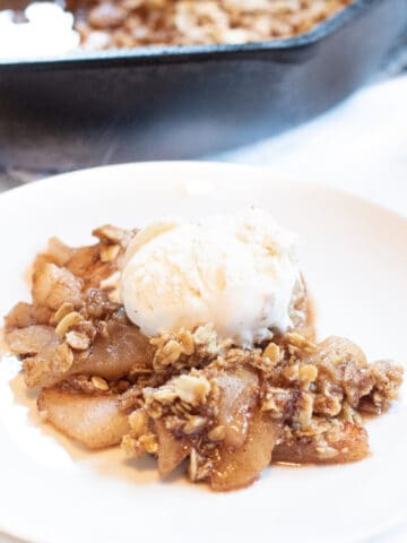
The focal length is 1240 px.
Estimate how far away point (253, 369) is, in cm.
40.5
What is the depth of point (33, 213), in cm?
48.8
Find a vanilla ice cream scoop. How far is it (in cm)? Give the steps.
Pixel: (211, 275)
Edge pixels: (121, 279), (297, 273)
Apparent size = sqrt((297 - 121)**2 + (279 - 273)**2) = 176 px
Real size ~ 6.0 cm
Depth = focal length * real size / apparent size = 1240 * 6.0 / 176 = 42.3 cm
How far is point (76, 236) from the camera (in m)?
0.49
